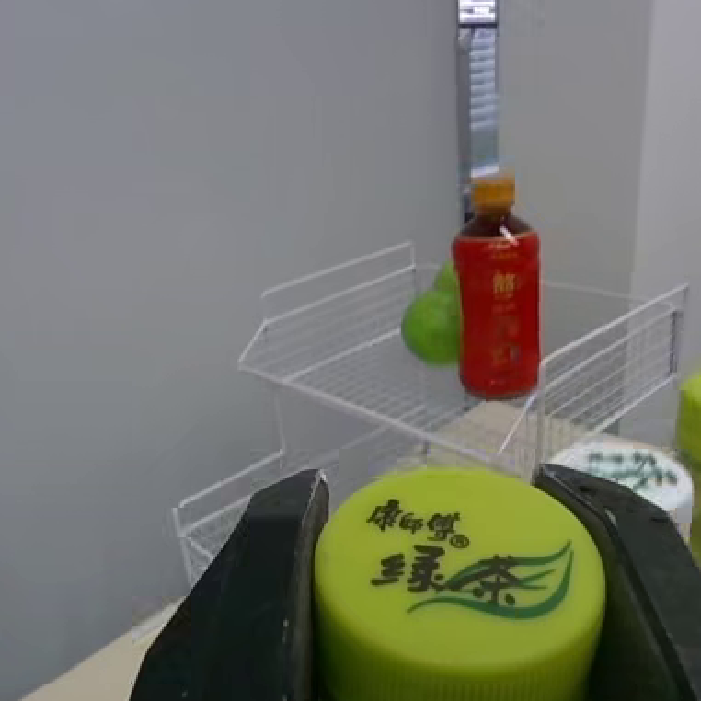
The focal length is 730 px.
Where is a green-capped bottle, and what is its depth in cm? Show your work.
Position in the image: (460, 584)
Opposite edges: (319, 666), (590, 664)
Size in pixels = √((590 - 319)² + (666 - 664)²) = 271 px
True size ≈ 2.7 cm
Depth = focal length · true size / size in pixels = 730 · 2.7 / 271 = 7.3 cm
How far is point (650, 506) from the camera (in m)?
0.08
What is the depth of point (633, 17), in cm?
78.3
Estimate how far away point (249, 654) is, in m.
0.06
